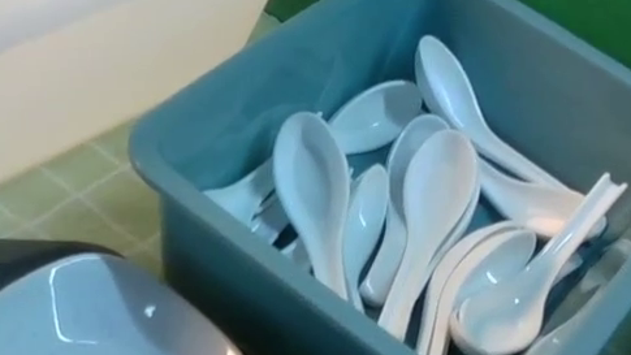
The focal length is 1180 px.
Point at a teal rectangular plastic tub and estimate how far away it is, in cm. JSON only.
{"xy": [571, 107], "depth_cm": 65.6}
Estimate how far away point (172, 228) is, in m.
0.54
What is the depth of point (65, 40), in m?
0.54
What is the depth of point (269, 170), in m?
0.61
